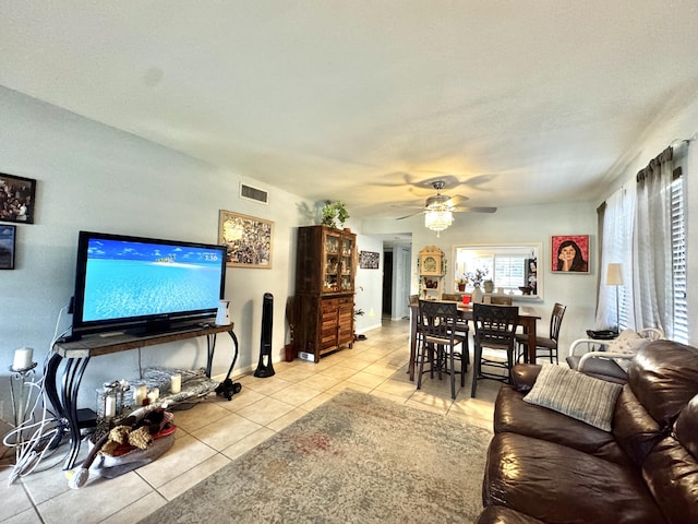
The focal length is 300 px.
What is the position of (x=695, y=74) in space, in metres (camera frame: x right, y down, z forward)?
(1.94, -1.05, 1.67)

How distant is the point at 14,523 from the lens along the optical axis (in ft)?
4.96

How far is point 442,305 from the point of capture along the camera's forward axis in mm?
3293

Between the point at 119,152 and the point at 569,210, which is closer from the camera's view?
the point at 119,152

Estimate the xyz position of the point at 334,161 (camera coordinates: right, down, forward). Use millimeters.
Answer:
(-153, -1049, 3100)

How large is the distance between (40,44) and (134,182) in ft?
4.02

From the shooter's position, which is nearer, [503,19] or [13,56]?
[503,19]

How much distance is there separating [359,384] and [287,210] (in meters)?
2.61

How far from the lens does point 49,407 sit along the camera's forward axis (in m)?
2.21

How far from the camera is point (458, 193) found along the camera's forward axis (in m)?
4.18

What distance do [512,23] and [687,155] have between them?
64.6 inches

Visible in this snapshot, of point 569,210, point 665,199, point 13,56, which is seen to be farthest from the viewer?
point 569,210

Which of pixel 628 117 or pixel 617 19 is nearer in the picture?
pixel 617 19

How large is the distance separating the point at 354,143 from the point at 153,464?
285 centimetres

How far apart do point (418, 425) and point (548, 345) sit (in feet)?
6.97

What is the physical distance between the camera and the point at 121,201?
8.49ft

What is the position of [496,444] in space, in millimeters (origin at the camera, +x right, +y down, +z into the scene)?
(773, 955, 1559)

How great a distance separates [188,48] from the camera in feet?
5.15

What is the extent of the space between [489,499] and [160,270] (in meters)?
2.76

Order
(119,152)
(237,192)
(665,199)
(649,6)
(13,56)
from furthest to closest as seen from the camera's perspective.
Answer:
(237,192) > (119,152) > (665,199) > (13,56) > (649,6)

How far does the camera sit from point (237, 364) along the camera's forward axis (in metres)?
3.66

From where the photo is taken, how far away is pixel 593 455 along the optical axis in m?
1.52

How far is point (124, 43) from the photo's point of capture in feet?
5.06
